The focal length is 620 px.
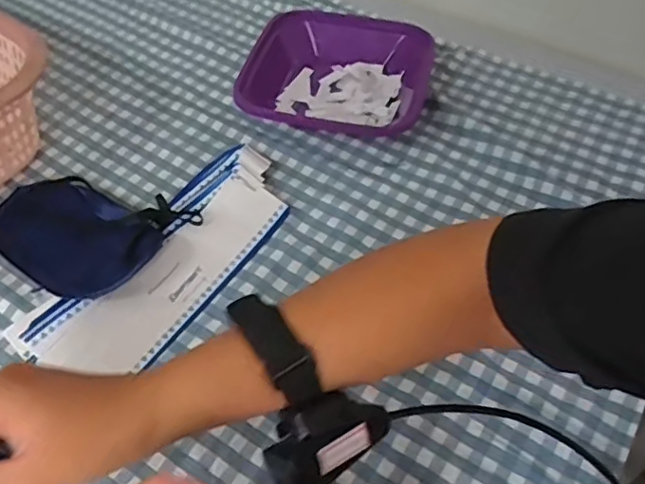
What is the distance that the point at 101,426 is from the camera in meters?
0.301

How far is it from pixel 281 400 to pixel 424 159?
1.082 feet

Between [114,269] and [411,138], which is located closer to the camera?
[114,269]

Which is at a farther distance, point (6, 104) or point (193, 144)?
point (193, 144)

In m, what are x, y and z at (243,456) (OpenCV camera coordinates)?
(-0.053, 0.143, 0.416)

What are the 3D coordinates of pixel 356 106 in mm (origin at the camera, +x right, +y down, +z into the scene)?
(34, -138, 634)

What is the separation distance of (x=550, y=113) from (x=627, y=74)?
11.2 centimetres

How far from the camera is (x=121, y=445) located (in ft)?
0.990

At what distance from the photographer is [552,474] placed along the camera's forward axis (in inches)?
16.15

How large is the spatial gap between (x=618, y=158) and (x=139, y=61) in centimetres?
50.9

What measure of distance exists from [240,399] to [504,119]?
0.434 m

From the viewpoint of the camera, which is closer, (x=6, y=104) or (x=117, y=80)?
(x=6, y=104)

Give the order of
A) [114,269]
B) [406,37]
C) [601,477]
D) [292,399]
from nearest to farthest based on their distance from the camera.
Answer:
[292,399], [601,477], [114,269], [406,37]

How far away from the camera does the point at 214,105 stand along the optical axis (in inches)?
25.33

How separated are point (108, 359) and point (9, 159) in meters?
0.218

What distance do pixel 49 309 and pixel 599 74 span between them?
580 mm

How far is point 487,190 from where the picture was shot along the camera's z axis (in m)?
0.576

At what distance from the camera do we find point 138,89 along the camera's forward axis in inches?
25.97

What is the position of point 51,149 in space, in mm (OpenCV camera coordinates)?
(-263, -90, 600)

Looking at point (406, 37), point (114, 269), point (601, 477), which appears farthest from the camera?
point (406, 37)

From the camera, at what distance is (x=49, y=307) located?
0.467m

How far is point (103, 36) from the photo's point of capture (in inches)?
28.25

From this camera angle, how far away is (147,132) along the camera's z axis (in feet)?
2.028
